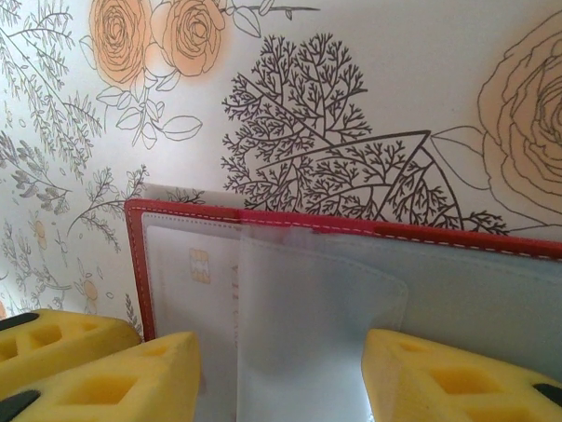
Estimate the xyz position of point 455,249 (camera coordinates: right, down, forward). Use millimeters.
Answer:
(38, 8, 79)

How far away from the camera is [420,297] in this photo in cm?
8.5

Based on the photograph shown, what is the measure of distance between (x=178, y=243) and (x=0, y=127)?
177 mm

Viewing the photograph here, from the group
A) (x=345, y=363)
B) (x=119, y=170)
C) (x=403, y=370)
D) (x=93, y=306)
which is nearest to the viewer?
(x=403, y=370)

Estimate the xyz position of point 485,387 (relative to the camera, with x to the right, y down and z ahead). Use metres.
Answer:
(0.038, 0.033, 0.068)

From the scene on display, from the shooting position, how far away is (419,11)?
7.6 cm

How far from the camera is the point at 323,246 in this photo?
0.10m

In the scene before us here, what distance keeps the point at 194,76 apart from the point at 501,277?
0.10 metres

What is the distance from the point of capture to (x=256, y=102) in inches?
4.13

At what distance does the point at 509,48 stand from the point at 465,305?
0.173 ft

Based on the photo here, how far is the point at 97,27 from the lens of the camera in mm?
143

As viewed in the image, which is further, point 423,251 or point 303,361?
point 303,361

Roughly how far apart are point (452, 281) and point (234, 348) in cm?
7.5

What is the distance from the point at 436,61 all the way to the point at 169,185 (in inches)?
3.84

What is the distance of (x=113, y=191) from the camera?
15.9cm

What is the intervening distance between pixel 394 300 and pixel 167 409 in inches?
2.18

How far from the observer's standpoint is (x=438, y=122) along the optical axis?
7.8 cm

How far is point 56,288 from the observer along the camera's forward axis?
21.8 centimetres

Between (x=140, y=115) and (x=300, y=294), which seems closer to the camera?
(x=300, y=294)

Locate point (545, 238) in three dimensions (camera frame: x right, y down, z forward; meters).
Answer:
(0.052, 0.005, 0.071)

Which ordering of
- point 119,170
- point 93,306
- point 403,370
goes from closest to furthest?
point 403,370, point 119,170, point 93,306

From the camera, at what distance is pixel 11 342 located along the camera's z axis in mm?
130

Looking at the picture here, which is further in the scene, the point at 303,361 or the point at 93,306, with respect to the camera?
the point at 93,306
